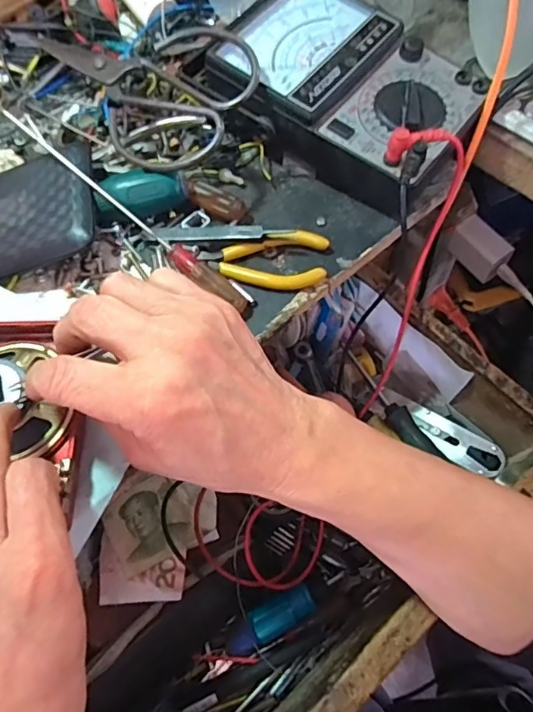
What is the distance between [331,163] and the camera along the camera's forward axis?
344 mm

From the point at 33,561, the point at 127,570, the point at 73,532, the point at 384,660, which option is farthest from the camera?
the point at 127,570

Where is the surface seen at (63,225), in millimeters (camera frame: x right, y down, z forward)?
(-124, -80, 322)

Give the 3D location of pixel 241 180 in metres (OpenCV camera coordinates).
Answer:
(-0.017, -0.123, 0.367)

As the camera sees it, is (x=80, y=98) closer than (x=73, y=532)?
No

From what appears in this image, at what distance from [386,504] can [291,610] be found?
173 mm

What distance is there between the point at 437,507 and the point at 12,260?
0.290 meters

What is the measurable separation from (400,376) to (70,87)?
365 millimetres

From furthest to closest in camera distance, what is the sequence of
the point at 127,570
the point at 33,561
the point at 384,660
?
the point at 127,570
the point at 384,660
the point at 33,561

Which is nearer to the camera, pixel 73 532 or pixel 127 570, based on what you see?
pixel 73 532

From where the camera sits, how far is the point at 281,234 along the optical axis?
335mm

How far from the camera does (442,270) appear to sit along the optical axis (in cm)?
56.9

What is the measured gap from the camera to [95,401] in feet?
0.738

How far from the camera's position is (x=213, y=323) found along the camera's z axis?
9.97 inches

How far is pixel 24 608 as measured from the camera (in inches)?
8.10

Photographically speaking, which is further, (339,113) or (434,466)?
(339,113)

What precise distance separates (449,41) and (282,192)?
192mm

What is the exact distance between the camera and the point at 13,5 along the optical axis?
0.416m

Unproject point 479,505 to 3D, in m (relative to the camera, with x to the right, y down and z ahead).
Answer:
(0.117, 0.082, 0.288)

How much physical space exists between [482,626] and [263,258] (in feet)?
0.822

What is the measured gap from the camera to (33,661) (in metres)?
0.206

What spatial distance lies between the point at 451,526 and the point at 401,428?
6.58 inches

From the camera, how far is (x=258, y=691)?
40.2 centimetres
